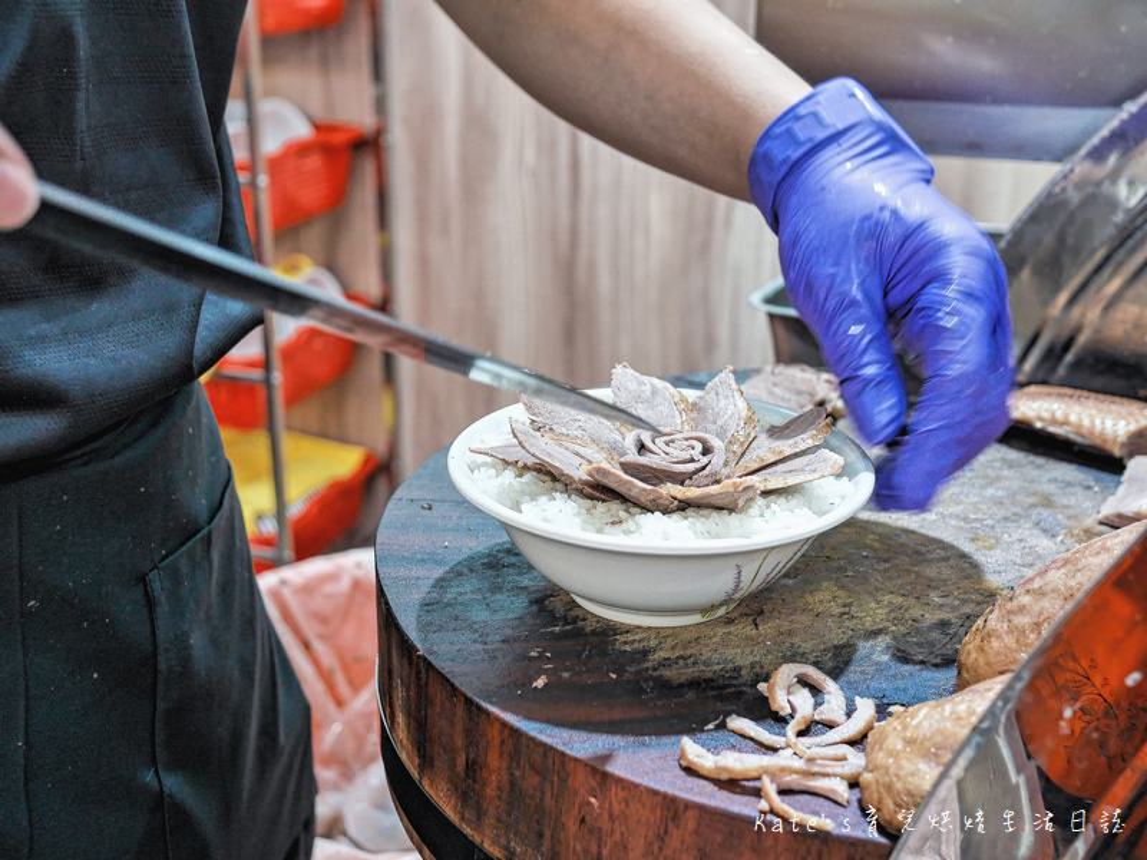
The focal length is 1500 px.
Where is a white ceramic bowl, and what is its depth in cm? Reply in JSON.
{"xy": [657, 564], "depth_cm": 60.6}
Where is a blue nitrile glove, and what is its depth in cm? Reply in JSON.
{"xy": [886, 285], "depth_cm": 75.9}
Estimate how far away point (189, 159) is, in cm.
73.7
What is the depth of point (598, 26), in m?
0.84
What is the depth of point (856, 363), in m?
0.73
